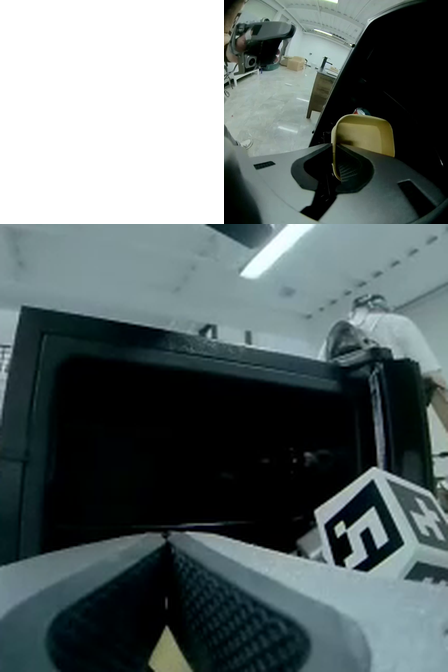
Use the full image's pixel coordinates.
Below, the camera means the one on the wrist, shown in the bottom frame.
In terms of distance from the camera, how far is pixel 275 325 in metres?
3.914

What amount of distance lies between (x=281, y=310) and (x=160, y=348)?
413.8 centimetres

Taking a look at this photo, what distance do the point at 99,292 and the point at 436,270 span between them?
11.604ft

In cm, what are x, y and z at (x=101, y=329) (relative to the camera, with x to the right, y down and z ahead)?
(-9.3, -8.8, 21.5)

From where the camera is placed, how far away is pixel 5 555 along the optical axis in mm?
180

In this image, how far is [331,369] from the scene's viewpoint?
1.120 ft

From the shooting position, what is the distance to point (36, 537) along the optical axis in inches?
7.45

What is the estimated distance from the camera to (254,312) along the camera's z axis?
3.743 m

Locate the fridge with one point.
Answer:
[126,445]

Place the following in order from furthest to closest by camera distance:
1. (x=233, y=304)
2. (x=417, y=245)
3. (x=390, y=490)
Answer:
(x=233, y=304) → (x=417, y=245) → (x=390, y=490)

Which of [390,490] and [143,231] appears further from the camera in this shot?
[143,231]

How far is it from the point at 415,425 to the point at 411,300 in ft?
11.409

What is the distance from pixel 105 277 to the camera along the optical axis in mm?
2862

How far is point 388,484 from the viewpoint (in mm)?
191

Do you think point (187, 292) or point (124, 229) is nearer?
point (124, 229)

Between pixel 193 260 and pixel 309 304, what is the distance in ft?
5.794

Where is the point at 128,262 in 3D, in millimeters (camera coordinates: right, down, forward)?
(-909, -1811, 2640)

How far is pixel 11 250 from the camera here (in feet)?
6.762
